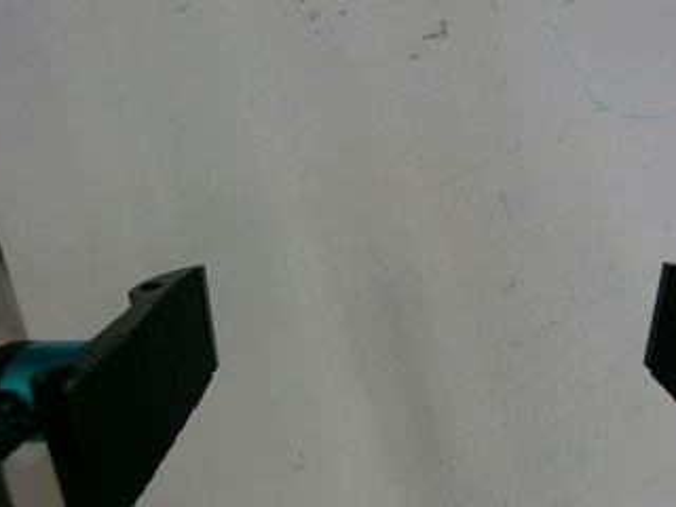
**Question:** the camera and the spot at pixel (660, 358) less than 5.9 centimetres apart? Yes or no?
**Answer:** no

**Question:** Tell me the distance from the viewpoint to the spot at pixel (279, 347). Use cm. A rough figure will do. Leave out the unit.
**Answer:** 22

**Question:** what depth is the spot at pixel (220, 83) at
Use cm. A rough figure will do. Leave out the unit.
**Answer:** 24

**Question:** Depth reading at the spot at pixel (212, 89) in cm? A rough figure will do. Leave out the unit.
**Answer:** 24

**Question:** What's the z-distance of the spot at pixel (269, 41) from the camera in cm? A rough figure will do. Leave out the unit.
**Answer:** 24

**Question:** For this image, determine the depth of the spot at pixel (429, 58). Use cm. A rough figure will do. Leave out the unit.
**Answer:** 23

